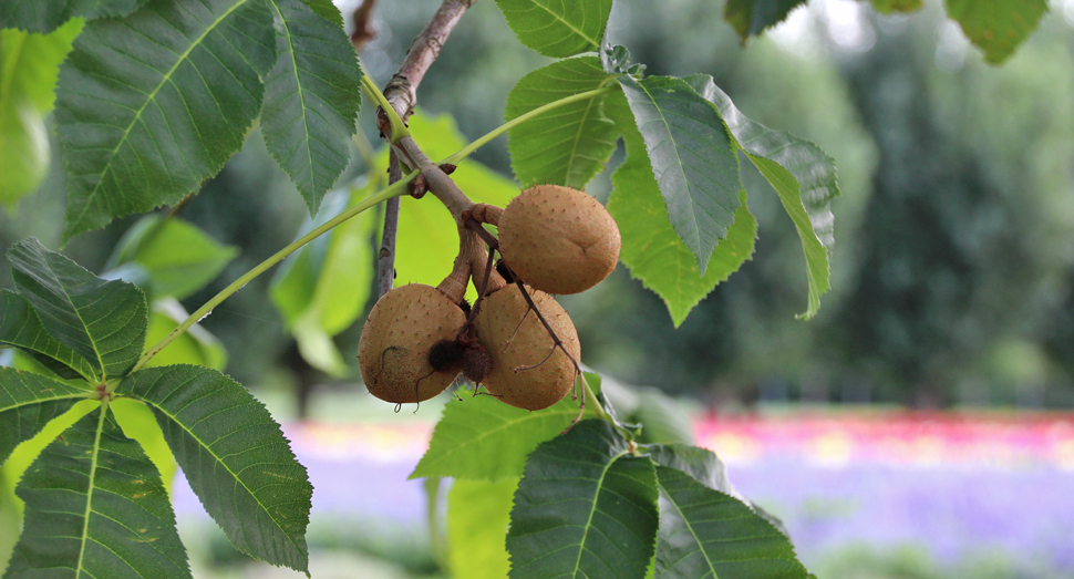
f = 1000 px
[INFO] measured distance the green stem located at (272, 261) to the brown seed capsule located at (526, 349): 83 millimetres
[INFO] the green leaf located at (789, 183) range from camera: 310 millimetres
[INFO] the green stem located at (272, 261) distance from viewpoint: 308 millimetres
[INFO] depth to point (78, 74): 275 millimetres
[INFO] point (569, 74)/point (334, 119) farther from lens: Point (569, 74)
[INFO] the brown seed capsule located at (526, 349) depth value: 295 millimetres
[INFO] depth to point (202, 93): 289 millimetres
